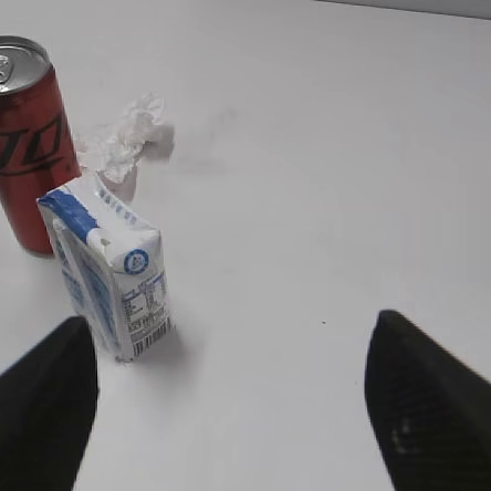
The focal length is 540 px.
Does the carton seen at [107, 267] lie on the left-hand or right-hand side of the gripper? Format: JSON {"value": "left"}
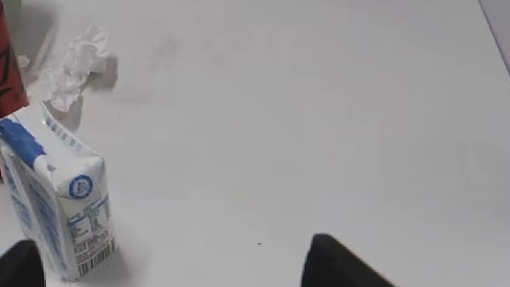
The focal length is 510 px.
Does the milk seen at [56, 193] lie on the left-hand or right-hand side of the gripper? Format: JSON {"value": "left"}
